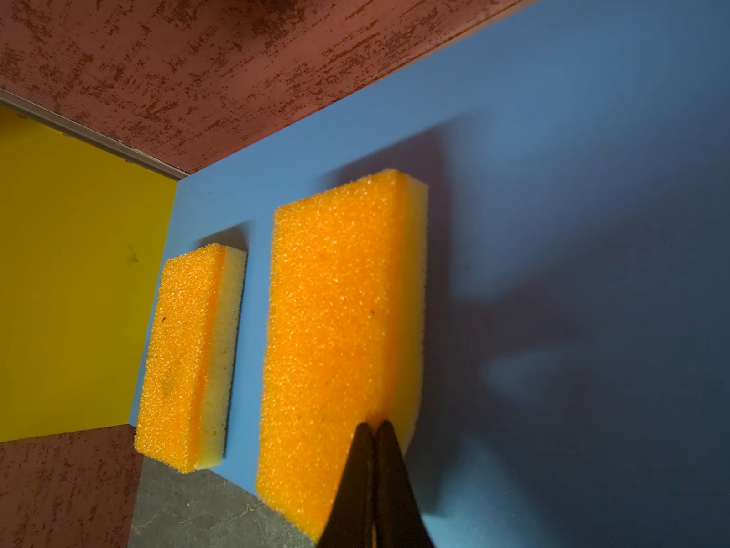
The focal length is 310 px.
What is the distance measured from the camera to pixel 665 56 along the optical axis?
91 mm

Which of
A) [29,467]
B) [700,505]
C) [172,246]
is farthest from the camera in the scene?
[29,467]

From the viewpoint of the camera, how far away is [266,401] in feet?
0.42

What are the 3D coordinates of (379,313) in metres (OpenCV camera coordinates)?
(0.004, 0.011, 0.094)

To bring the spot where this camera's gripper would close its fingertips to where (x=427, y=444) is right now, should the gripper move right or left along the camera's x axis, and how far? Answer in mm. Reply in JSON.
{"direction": "right", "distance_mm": 22}

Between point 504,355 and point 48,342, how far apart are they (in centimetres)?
29.5

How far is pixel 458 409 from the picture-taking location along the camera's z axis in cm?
10.8

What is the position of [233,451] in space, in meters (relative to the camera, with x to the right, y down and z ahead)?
(-0.072, 0.091, 0.173)

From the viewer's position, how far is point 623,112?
0.09 m

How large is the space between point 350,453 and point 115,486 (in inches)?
27.23

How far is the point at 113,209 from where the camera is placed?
255 mm

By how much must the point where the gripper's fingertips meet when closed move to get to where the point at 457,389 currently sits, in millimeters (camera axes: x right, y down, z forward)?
(32, -10, 14)

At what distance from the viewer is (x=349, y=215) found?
108 millimetres

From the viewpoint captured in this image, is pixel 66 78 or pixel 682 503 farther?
pixel 66 78

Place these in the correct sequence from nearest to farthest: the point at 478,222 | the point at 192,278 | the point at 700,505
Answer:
the point at 700,505, the point at 478,222, the point at 192,278

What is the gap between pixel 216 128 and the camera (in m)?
0.51

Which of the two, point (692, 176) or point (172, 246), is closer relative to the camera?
point (692, 176)

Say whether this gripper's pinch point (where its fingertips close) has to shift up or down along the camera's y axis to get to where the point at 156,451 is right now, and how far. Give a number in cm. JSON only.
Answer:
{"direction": "down", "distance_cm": 4.8}

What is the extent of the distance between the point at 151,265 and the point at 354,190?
0.819 feet

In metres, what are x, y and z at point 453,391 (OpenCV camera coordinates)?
(0.032, 0.039, 0.110)

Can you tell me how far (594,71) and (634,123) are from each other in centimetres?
2.4

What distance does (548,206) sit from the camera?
102 millimetres

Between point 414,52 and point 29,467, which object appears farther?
point 29,467

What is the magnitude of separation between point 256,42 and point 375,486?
16.92 inches

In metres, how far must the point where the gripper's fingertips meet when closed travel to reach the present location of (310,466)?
0.03

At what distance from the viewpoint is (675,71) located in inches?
3.49
